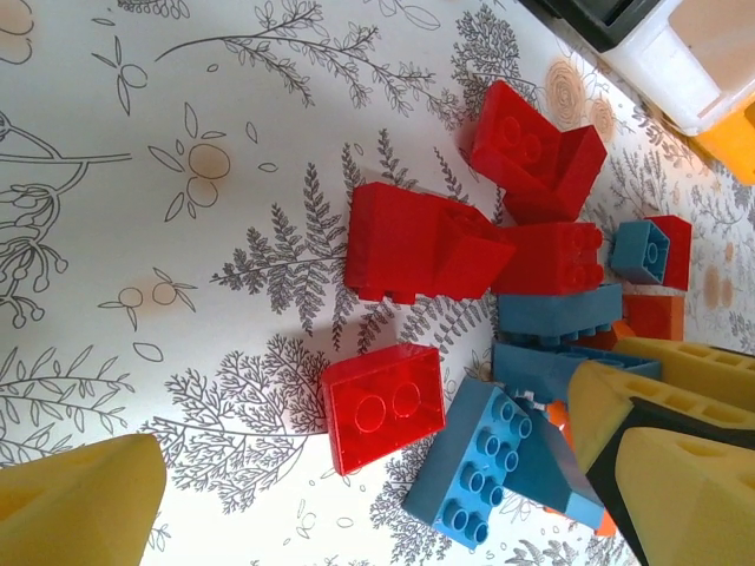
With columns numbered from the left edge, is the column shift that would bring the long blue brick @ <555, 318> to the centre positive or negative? negative
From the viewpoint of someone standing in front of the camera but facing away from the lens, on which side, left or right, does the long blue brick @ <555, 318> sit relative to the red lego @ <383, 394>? right
